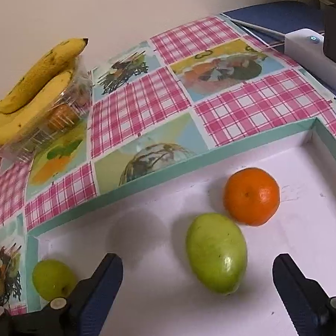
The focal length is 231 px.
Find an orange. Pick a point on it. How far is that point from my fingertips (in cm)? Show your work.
Where the fingertips would meet: at (198, 259), depth ≈ 12.9 cm
Orange: at (251, 195), depth ≈ 14.2 cm
Ahead = object depth − fingertip depth = 14.2 − 12.9 = 1.3 cm
Right of the fingertips ≈ 3.4 cm
Down from the fingertips ≈ -3.6 cm
Straight-line distance = √(ahead² + right² + down²) = √(1.3² + 3.4² + (-3.6)²) = 5.1 cm
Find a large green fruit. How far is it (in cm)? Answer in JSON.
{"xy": [217, 253], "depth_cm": 13.0}
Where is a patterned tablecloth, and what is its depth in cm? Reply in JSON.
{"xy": [137, 88], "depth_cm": 28.2}
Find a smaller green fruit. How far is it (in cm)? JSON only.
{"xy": [53, 278], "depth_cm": 15.5}
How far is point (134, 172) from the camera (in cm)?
21.3
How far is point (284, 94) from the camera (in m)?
0.20
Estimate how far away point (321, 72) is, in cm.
20.3
